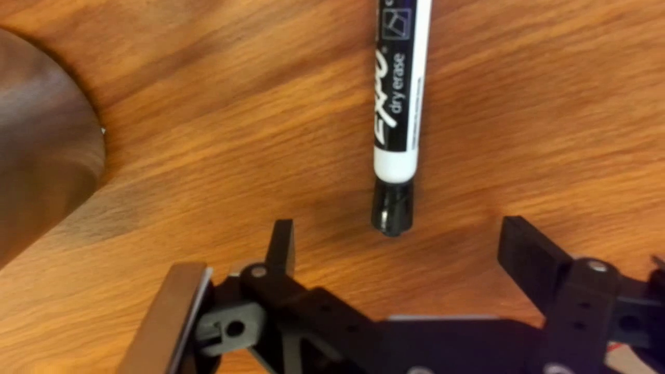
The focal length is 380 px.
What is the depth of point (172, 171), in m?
0.182
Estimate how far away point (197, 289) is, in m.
0.102
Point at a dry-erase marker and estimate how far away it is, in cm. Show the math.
Position in the image: (398, 104)
Edge pixels: (374, 115), (421, 119)
Size in the image = sqrt((421 - 374)^2 + (119 - 115)^2) = 47 px
Actual size ≈ 1.8 cm
Depth = focal length * actual size / size in the image = 380 * 1.8 / 47 = 14.6 cm
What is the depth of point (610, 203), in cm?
16.6
